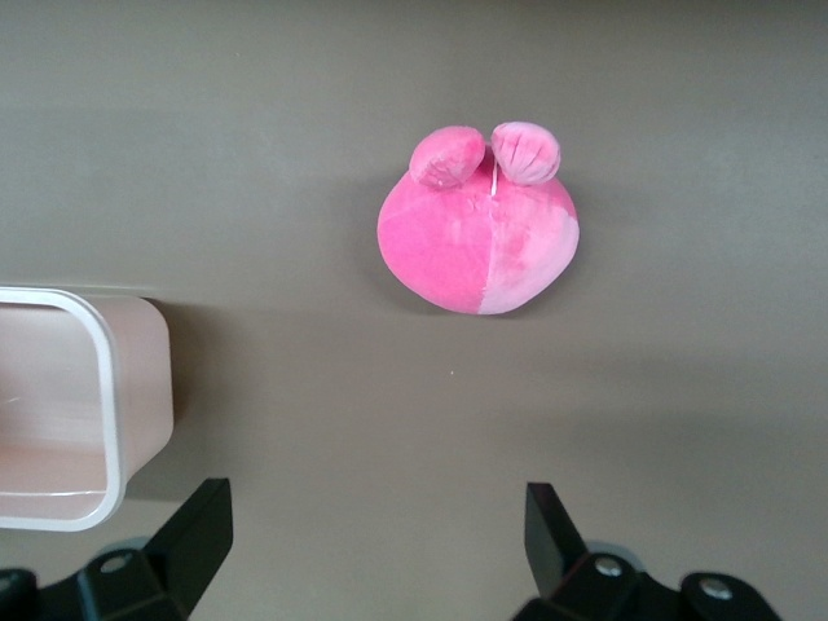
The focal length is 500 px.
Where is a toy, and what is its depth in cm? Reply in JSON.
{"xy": [479, 223], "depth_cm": 40.4}
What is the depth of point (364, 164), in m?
0.545
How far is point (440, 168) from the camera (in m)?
0.368
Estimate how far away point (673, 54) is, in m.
0.502
